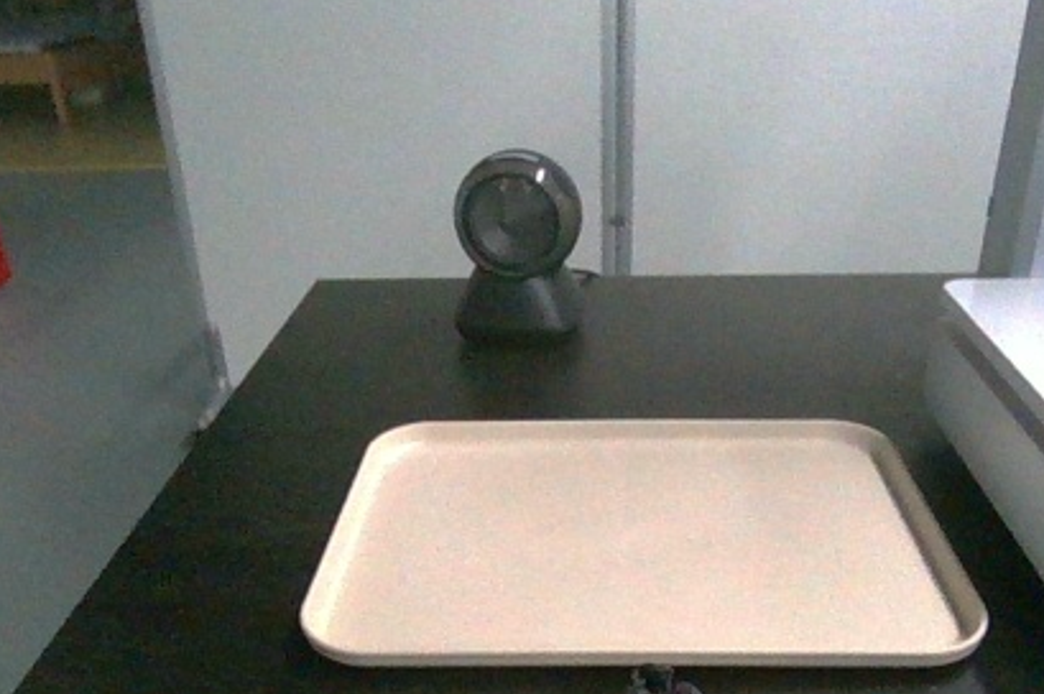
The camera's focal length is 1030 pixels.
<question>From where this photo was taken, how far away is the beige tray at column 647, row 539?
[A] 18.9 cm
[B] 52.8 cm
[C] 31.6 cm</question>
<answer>[B] 52.8 cm</answer>
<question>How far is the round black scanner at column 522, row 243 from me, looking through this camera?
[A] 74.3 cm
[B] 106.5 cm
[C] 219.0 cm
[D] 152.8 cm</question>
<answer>[A] 74.3 cm</answer>
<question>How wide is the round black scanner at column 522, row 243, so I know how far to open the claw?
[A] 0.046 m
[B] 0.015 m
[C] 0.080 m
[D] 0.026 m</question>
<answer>[C] 0.080 m</answer>
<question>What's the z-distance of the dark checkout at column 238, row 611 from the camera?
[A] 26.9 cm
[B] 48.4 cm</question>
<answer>[B] 48.4 cm</answer>
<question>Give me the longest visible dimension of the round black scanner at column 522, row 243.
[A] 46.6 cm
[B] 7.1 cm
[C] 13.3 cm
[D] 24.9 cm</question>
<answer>[C] 13.3 cm</answer>
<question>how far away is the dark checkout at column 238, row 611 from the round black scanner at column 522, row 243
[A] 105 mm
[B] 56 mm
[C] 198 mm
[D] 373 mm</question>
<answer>[D] 373 mm</answer>
